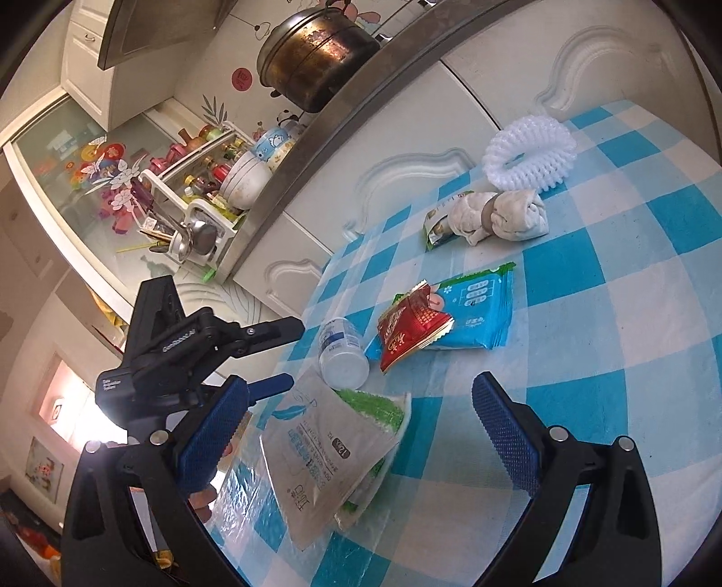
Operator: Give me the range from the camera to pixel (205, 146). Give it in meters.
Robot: 0.709 meters, roughly.
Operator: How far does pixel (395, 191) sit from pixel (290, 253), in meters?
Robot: My estimate is 0.315 meters.
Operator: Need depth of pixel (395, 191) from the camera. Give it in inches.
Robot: It's about 16.9 inches away.
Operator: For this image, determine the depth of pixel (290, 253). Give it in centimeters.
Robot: Roughly 63.9 centimeters from the viewpoint.
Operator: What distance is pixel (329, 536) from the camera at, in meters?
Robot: It's 0.143 meters away.
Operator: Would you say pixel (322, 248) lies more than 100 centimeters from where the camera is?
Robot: No
